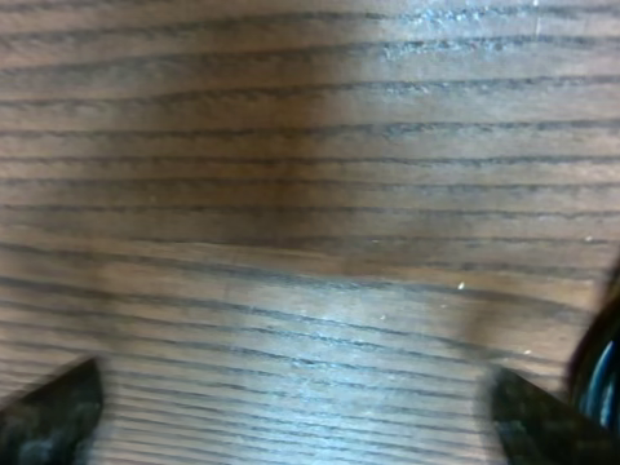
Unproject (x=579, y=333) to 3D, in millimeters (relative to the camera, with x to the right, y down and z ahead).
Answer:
(65, 25, 102)

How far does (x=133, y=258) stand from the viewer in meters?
0.10

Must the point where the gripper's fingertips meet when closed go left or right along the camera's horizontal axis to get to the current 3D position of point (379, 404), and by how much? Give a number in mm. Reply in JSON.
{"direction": "right", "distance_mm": 21}

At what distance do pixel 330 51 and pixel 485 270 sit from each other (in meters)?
0.06

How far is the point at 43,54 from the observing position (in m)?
0.08

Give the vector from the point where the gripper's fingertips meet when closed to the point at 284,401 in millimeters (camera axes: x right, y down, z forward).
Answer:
(-4, 10, 14)

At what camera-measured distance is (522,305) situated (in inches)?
3.91

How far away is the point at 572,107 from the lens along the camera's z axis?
83 mm

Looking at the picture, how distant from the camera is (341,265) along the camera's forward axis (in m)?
0.10

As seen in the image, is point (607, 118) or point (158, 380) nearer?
point (607, 118)

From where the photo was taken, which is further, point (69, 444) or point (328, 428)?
point (328, 428)

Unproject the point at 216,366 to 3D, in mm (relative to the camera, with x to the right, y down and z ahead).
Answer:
(-24, 34, 105)

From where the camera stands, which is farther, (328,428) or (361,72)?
(328,428)

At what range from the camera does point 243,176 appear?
0.289ft

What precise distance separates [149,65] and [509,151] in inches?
2.92

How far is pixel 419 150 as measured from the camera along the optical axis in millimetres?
86

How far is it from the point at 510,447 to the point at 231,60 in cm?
9.4

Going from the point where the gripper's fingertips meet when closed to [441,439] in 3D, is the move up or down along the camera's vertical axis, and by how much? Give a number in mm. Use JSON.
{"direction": "down", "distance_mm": 23}

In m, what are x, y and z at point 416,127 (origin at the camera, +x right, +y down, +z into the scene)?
(0.021, -0.021, 0.085)

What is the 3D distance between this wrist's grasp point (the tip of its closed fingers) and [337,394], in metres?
0.02

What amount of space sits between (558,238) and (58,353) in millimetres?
123

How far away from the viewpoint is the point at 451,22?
78 millimetres

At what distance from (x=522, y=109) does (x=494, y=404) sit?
6.1cm

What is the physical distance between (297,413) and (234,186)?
63mm

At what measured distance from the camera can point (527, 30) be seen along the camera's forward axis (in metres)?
0.08
